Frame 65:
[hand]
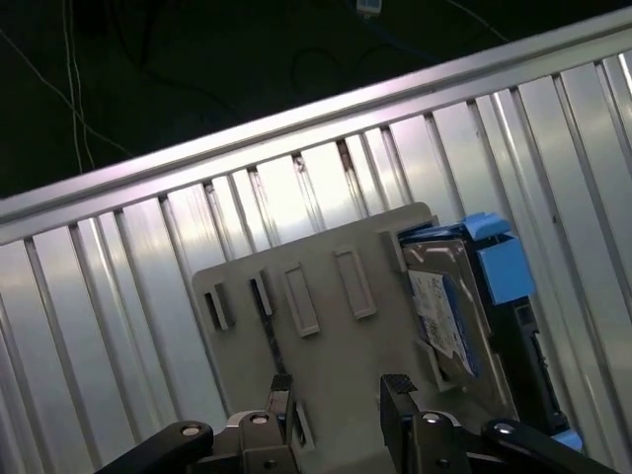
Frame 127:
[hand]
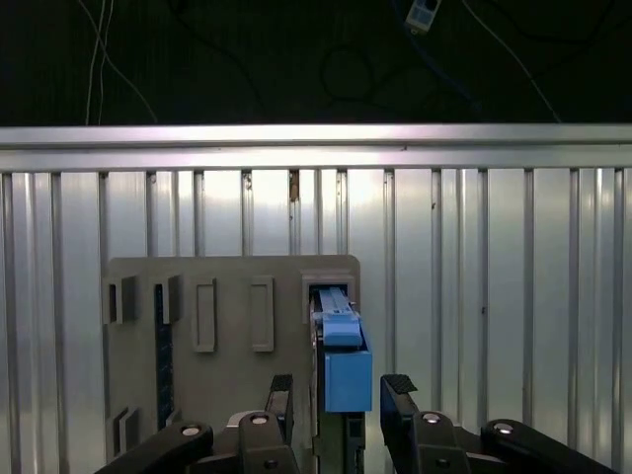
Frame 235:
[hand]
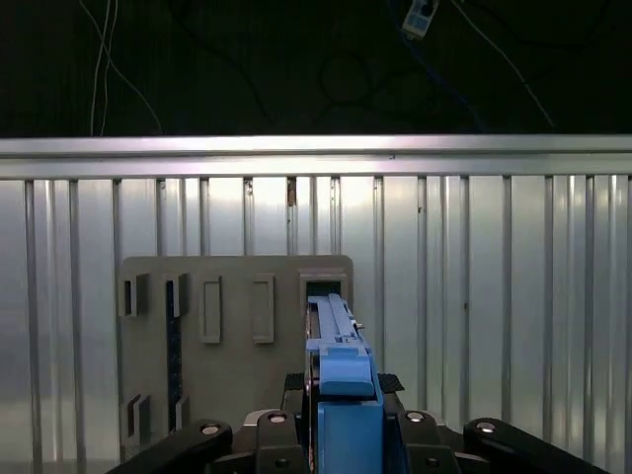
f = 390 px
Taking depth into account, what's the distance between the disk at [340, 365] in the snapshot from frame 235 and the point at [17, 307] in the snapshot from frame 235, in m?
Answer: 0.363
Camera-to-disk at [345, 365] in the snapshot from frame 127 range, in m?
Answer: 0.170
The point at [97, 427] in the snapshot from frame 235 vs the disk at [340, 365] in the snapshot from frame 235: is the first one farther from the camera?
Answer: yes
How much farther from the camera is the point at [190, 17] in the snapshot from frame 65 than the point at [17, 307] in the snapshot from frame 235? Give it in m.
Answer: 0.806
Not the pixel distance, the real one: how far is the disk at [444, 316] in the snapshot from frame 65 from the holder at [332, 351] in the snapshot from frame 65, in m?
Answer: 0.117
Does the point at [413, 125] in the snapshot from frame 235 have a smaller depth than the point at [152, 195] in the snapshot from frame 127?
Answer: no
